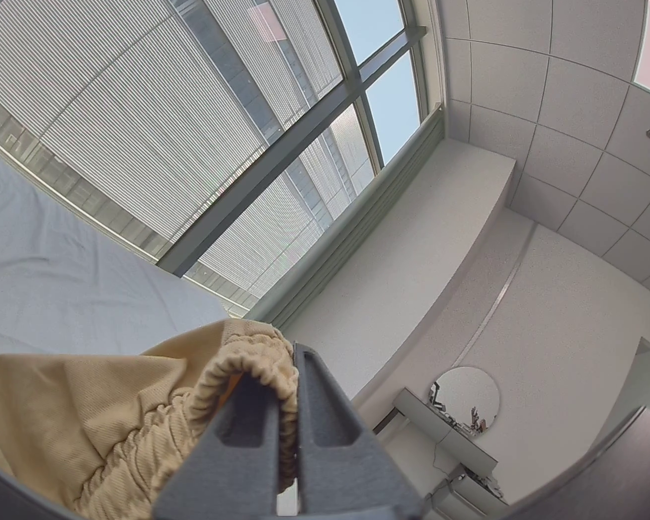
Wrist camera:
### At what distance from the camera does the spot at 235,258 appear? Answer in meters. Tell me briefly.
The spot at 235,258 sits 1.54m from the camera.

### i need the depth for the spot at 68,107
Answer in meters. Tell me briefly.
From the lens, the spot at 68,107 is about 0.55m away.

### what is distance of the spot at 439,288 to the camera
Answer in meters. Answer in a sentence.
The camera sees the spot at 439,288 at a depth of 1.98m.

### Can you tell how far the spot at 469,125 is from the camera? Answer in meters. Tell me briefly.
The spot at 469,125 appears at a camera distance of 2.21m.

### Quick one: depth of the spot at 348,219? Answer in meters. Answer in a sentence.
The picture puts the spot at 348,219 at a depth of 1.94m.

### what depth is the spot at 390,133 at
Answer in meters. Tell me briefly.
From the lens, the spot at 390,133 is about 2.10m away.

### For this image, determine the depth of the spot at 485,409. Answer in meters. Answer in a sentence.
From where the picture was taken, the spot at 485,409 is about 2.08m away.

